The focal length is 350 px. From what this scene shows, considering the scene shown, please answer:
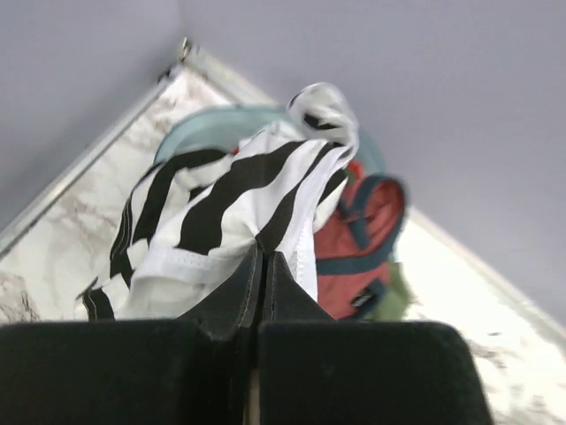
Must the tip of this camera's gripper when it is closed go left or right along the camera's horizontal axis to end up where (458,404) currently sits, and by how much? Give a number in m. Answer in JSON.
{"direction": "right", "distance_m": 0.021}

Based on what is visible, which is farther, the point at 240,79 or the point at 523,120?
the point at 240,79

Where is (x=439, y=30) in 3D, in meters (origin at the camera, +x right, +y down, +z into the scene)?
(0.120, -0.145, 0.267)

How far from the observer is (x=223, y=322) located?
78 mm

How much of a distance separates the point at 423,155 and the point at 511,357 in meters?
0.313

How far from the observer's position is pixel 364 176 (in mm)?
366

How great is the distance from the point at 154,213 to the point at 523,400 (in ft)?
1.719

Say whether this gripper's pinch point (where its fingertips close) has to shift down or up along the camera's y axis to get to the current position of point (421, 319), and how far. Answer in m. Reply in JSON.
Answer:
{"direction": "down", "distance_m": 0.115}

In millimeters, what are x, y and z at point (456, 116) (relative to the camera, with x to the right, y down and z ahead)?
(160, -93, 321)

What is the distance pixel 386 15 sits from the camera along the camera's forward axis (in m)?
0.281

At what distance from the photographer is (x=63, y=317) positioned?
361 millimetres

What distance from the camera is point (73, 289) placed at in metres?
0.369

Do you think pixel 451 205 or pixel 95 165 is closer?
pixel 95 165

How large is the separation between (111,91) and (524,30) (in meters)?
0.409

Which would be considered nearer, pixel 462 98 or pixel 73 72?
pixel 462 98

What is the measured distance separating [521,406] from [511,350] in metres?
0.071

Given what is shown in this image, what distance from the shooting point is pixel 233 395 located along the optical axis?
0.062m

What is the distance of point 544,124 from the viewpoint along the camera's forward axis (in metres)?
0.277

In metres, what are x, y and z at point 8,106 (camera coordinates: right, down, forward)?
(-0.240, -0.095, 0.297)

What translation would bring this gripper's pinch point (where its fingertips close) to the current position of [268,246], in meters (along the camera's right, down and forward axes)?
(-0.001, -0.006, 0.001)

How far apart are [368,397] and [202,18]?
0.482m

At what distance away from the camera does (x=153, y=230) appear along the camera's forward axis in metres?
0.296

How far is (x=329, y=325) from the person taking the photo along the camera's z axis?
34mm

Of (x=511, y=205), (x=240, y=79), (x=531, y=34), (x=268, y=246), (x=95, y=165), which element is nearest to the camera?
(x=268, y=246)

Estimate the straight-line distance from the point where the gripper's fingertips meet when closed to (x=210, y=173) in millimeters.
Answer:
192

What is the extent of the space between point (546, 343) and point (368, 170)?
382mm

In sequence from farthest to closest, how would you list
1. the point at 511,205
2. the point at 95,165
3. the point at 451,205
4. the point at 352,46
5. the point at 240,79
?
the point at 240,79 → the point at 451,205 → the point at 95,165 → the point at 511,205 → the point at 352,46
